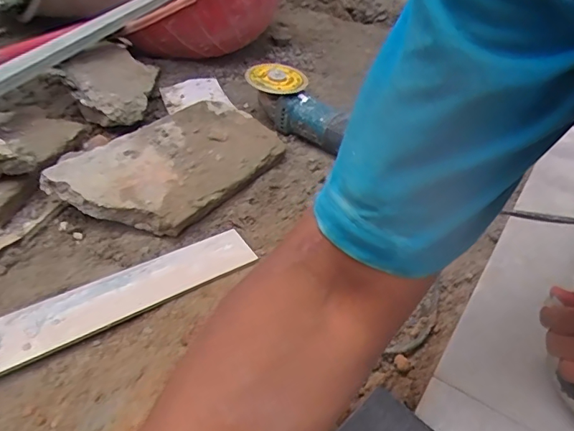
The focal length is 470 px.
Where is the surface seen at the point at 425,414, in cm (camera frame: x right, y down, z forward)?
(10.6, 15.3, 35.3)

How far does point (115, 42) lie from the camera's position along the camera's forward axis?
88.0 cm

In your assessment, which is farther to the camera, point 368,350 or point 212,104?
point 212,104

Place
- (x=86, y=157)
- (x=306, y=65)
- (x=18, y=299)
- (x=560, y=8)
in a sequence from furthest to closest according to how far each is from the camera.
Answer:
(x=306, y=65) > (x=86, y=157) > (x=18, y=299) > (x=560, y=8)

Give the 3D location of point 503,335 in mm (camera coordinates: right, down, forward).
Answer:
(195, 108, 411)

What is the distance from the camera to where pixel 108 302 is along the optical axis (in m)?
0.471

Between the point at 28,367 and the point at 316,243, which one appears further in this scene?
the point at 28,367

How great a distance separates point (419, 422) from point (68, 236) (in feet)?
1.387

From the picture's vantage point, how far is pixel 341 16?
132.3 centimetres

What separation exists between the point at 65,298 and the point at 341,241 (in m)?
0.340

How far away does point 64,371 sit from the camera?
0.428 metres

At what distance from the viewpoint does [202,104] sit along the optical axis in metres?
0.704

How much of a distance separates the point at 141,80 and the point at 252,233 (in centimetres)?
38.8

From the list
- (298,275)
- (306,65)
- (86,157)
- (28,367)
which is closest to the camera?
(298,275)

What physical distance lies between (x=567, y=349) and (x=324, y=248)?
0.223 meters

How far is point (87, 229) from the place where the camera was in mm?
556

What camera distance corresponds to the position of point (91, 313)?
46.0 cm

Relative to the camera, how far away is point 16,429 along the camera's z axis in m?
0.388

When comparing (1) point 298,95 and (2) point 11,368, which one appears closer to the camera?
(2) point 11,368

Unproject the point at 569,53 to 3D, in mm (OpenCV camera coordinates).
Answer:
(109, -63, 174)

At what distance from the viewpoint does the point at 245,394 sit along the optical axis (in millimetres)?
227

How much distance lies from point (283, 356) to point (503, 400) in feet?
0.765

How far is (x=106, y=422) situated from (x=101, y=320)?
0.323 ft
